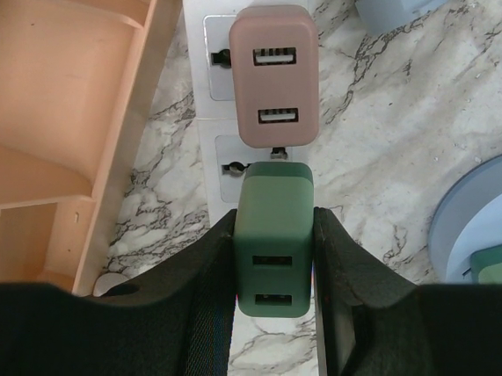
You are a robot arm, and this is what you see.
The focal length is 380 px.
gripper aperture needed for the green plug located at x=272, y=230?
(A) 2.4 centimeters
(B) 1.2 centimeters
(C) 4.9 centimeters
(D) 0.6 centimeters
A
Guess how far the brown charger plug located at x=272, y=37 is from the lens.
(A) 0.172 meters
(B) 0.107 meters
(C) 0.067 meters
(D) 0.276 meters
B
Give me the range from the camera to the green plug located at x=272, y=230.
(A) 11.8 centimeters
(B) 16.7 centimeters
A
